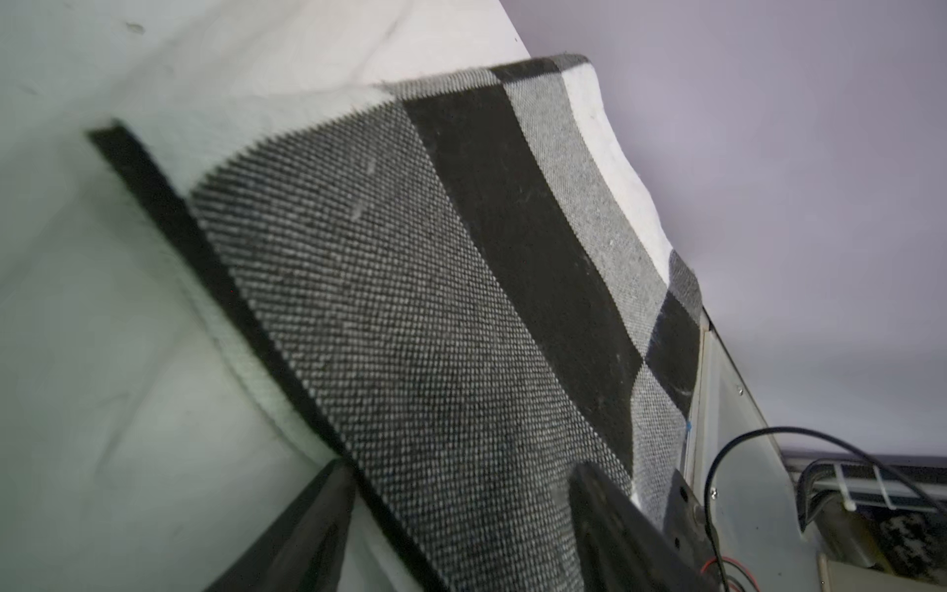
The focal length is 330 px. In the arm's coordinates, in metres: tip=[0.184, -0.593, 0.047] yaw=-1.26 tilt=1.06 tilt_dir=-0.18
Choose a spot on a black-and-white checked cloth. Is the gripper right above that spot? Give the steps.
Black-and-white checked cloth: at (419, 233)
Going straight down, the gripper lands at: (455, 477)
Error right in the picture: about -0.019 m
Error up in the picture: about 0.072 m
Picture right, in the arm's axes = (cos(yaw), sin(yaw)) = (cos(-1.26), sin(-1.26)) = (0.306, -0.952)
Picture up, in the arm's axes = (-sin(yaw), cos(yaw)) = (0.952, 0.306)
Move = error right * picture right + error up * picture up = -0.019 * (0.306, -0.952) + 0.072 * (0.952, 0.306) = (0.063, 0.040) m
New position = tip + move = (0.184, -0.593) + (0.063, 0.040) = (0.247, -0.553) m
Length of the move = sqrt(0.063^2 + 0.040^2) = 0.075 m
Lined up (within 0.02 m)? 0.075 >= 0.02, so no
